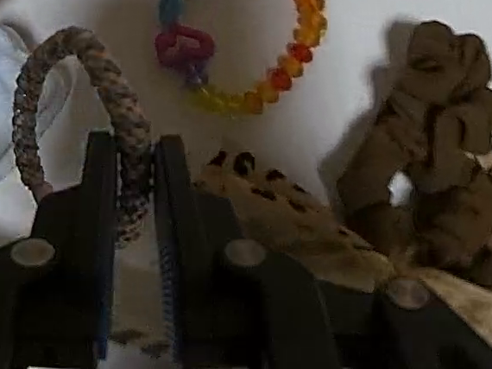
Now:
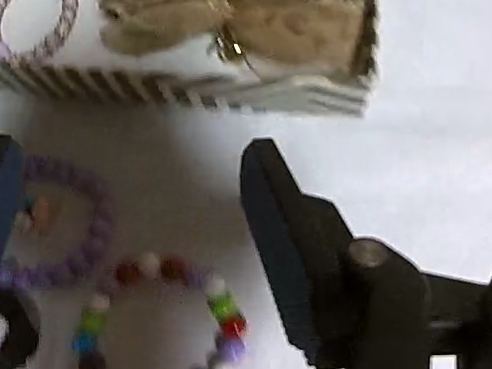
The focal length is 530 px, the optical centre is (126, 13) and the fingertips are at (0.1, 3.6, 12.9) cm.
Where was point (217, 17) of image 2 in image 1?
[372, 278]
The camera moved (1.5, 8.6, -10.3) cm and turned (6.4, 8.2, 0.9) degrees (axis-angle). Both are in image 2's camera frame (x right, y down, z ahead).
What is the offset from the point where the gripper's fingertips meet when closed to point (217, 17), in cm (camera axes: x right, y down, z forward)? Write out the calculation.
In image 1: (372, 278)
Lens distortion: too large to triangulate
Depth ≈ 22.6 cm
Right of the camera = (x − centre x) × depth ÷ focal length = (217 − 126) × 22.6 ÷ 530 = 3.9 cm
Down from the camera = (y − centre y) × depth ÷ focal length = (17 − 13) × 22.6 ÷ 530 = 0.2 cm
Offset = (right, down, depth) − fingertips = (3.9, 0.2, 22.6) − (0.1, 3.6, 12.9) = (3.8, -3.4, 9.7) cm
If I closed now, would that point be between the fingertips? no
